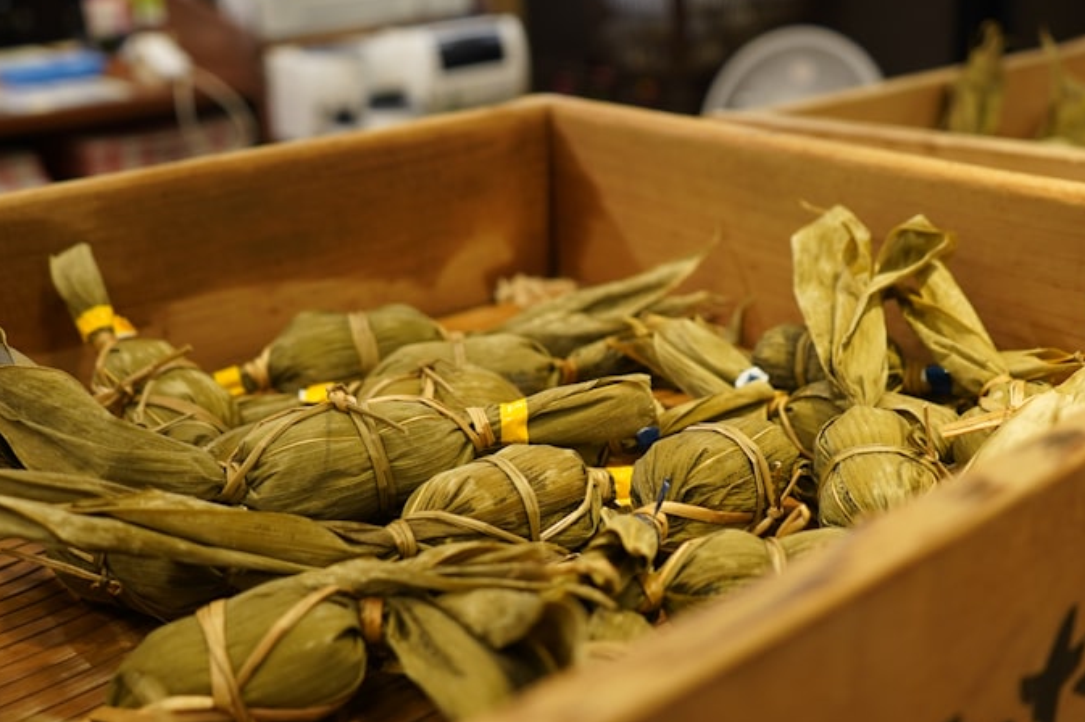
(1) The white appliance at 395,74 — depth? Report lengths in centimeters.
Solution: Around 138.8 cm.
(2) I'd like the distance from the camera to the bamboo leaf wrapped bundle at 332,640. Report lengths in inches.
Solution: The camera is 18.2 in from the bamboo leaf wrapped bundle at 332,640.
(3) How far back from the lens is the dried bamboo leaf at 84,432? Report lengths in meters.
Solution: 0.519 m, roughly.
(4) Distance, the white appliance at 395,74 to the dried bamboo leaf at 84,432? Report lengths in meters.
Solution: roughly 0.918 m
